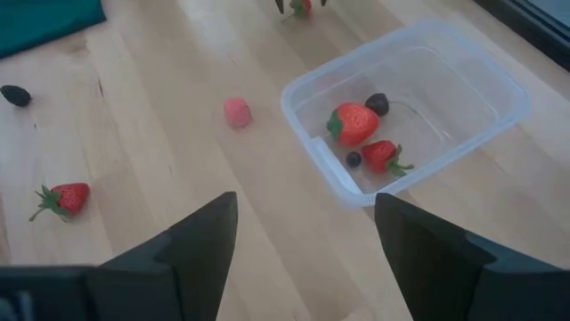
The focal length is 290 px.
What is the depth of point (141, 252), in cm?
6.2
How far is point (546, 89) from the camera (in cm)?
32.4
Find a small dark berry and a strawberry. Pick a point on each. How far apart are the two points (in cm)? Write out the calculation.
Small dark berry: pixel (353, 157), depth ≈ 30.1 cm
Strawberry: pixel (64, 199), depth ≈ 29.2 cm
Offset in the image plane ≈ 30.0 cm
Depth offset = 30.1 - 29.2 = 0.9 cm
Distance = √(offset in the image plane² + depth offset²) = √(30.0² + 0.9²) = 30.0 cm
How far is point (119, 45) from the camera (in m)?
0.405
